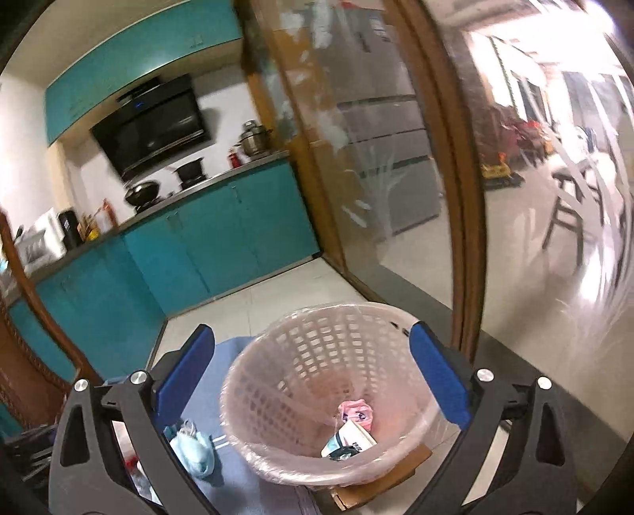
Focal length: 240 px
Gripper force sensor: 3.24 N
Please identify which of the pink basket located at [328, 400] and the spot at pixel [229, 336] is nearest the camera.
pink basket located at [328, 400]
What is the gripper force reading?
3.24 N
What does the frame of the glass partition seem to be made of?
It seems to be made of wood.
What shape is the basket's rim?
The rim is round.
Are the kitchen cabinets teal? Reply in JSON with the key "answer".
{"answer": "yes"}
